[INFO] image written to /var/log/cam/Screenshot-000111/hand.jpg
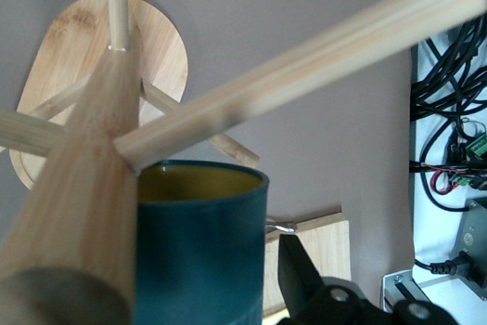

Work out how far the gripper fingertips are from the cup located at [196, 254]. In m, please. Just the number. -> 0.060
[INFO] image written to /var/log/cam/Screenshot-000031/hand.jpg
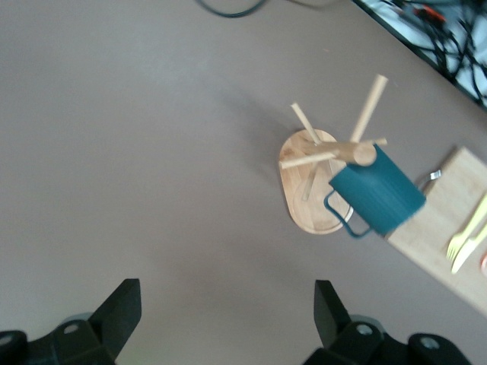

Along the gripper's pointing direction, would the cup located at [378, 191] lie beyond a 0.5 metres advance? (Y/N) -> N.
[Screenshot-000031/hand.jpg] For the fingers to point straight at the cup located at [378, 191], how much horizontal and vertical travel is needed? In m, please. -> right: 0.168 and up: 0.039
